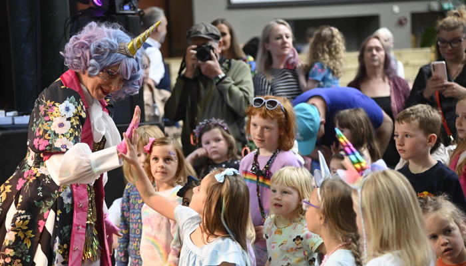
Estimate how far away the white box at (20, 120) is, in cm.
857.8
